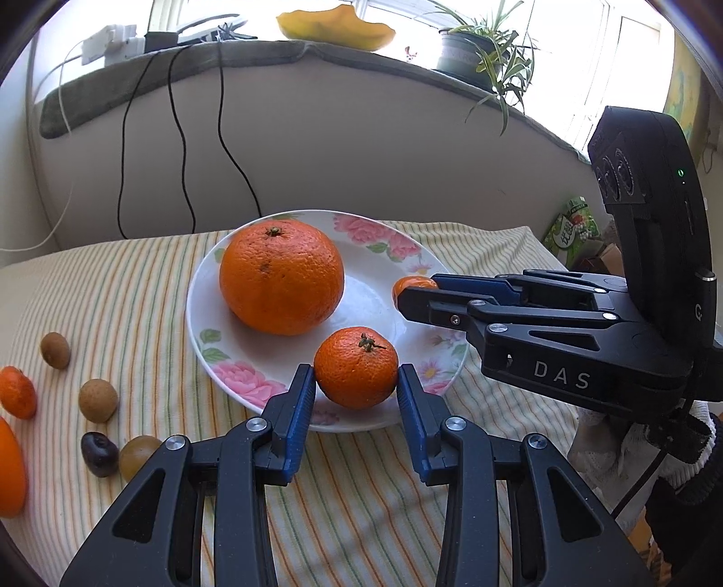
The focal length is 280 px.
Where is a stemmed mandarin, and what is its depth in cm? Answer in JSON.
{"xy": [356, 367], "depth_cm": 10.4}
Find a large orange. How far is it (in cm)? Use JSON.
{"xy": [280, 278], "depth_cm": 13.1}
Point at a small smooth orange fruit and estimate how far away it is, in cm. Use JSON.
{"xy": [408, 282], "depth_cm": 15.2}
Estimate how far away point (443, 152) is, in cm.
41.4
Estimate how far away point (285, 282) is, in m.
0.131
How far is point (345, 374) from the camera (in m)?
0.104
